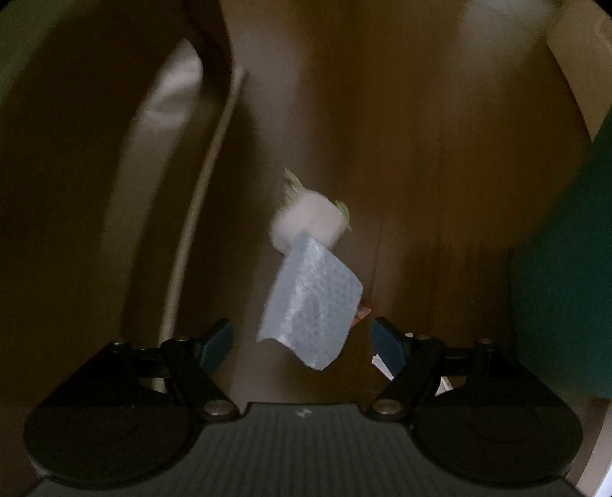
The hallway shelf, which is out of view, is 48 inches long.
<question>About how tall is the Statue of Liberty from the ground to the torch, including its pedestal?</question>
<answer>About 93 metres</answer>
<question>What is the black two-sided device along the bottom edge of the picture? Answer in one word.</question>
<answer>Gripper</answer>
<question>What's the depth of point 134,255 in this frame?</question>
<answer>about 30.3 cm</answer>
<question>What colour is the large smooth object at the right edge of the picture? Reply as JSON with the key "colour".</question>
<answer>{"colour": "teal"}</answer>
<question>Point 116,259 and point 152,330: which is further from the camera?</question>
<answer>point 152,330</answer>
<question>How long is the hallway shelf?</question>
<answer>The hallway shelf is 48 inches long.</answer>
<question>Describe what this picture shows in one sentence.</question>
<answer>A silvery-white textured packet and a rounded white item with green bits lie on a shiny brown wooden surface, seen from above a robot's fingers.</answer>
